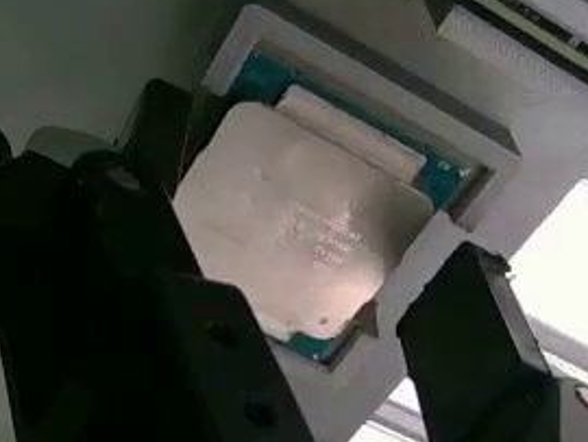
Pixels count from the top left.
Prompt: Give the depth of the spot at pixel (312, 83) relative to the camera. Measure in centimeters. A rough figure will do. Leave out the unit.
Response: 15

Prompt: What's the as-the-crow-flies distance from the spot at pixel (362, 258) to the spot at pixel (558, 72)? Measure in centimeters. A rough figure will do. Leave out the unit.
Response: 5

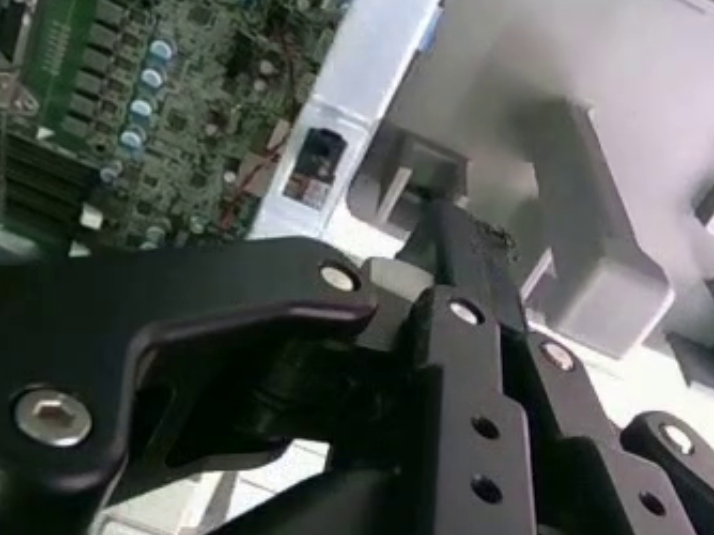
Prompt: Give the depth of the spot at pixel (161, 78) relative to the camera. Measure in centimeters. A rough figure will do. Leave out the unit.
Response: 34

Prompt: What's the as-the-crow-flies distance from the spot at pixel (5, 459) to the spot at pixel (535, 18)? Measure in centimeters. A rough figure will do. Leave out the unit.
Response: 31

